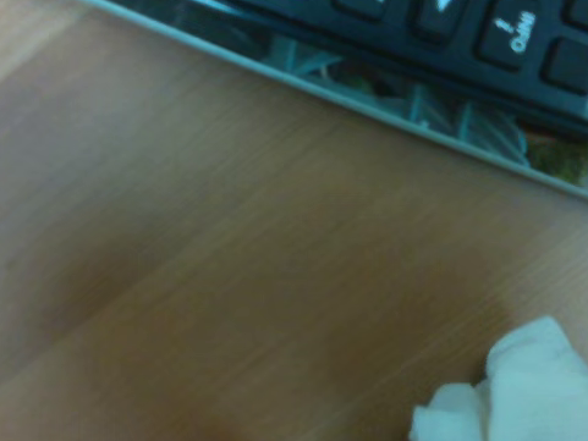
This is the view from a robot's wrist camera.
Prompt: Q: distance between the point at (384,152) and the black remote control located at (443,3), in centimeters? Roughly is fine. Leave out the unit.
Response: 3

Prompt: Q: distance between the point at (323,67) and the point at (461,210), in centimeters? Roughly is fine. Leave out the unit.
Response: 4

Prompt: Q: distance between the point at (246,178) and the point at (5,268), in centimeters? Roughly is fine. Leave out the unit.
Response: 5

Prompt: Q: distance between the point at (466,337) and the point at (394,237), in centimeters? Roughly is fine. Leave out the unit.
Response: 3

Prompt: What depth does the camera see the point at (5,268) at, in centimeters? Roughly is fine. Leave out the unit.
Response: 15

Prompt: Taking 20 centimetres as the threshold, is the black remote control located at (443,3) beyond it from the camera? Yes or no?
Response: No.

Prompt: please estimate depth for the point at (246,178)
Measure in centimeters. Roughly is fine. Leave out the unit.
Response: 15

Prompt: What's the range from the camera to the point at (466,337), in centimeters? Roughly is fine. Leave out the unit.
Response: 16

